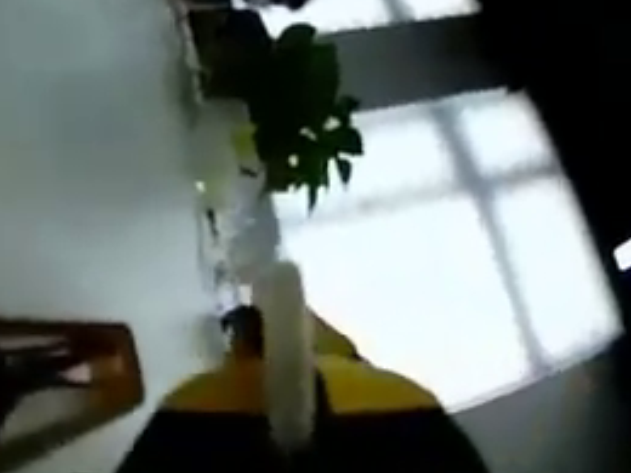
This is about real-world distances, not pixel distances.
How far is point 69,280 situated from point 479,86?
3.115 meters

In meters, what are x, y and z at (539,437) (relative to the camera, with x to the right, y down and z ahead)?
(1.187, 1.137, 2.409)

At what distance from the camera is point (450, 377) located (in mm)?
2486

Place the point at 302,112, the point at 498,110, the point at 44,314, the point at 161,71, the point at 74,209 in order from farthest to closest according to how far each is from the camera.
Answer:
the point at 498,110 > the point at 302,112 > the point at 161,71 > the point at 74,209 > the point at 44,314

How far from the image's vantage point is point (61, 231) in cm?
26.9

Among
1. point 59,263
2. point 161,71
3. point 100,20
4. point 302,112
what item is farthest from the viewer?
point 302,112

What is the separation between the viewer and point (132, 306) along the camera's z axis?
392 millimetres

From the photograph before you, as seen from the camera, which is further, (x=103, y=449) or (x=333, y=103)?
(x=333, y=103)

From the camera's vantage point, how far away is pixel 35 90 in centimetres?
24.8

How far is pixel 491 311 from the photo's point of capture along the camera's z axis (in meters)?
2.594

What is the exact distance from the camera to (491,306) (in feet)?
8.524

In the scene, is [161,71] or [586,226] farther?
[586,226]

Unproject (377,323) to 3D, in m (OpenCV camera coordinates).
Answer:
(0.311, 0.449, 2.553)

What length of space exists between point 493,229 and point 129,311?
2602 millimetres

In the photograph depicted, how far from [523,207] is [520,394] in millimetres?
1059

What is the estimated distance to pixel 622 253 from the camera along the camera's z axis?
226.3 cm

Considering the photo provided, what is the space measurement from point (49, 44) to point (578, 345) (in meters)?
2.914

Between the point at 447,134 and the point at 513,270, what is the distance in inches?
34.82

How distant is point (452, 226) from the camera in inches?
107.01

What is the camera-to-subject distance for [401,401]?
0.095m

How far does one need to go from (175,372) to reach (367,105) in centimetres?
261.1

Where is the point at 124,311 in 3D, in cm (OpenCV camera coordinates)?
(-14.4, 6.2, 36.9)
